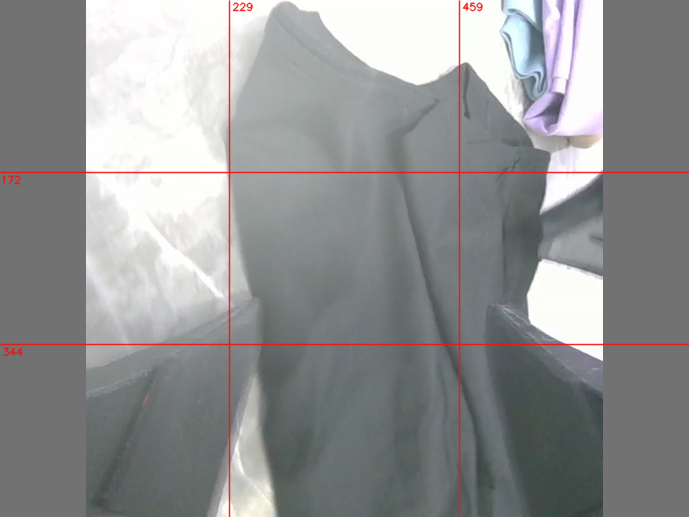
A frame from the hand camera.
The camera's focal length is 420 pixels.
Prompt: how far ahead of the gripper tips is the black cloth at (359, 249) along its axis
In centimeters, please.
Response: ~4.3 centimetres

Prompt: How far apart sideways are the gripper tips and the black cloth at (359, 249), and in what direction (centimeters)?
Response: Left by 0.8 centimetres

